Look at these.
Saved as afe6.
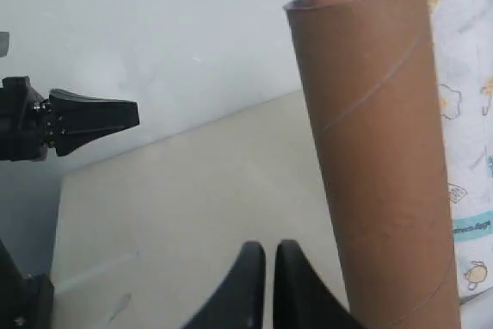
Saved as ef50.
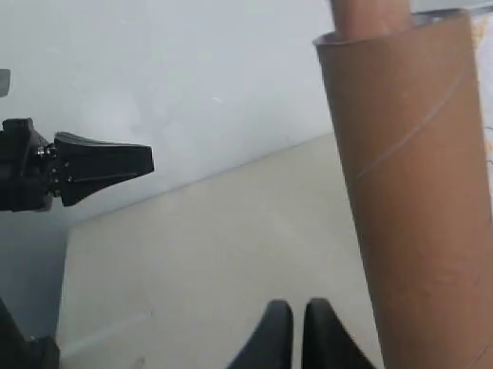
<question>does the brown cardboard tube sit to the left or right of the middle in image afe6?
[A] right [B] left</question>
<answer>[A]</answer>
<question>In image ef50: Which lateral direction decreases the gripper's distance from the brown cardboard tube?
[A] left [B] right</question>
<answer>[B]</answer>
